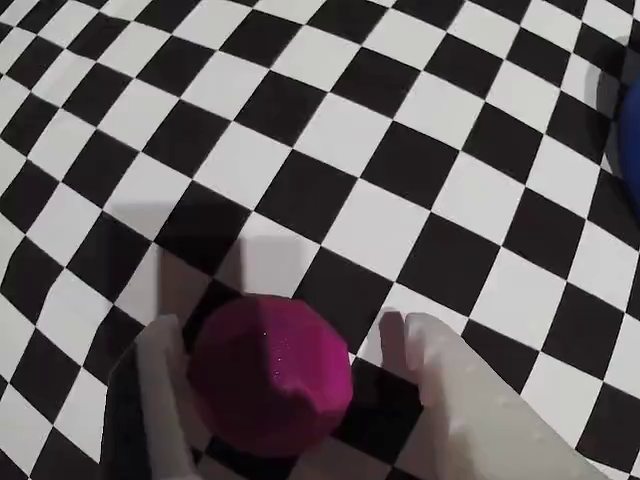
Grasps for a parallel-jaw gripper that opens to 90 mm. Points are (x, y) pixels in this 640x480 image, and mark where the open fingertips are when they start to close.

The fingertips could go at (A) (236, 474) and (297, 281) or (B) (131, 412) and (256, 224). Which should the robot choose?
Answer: A

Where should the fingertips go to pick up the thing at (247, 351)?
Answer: [[212, 477], [347, 283]]

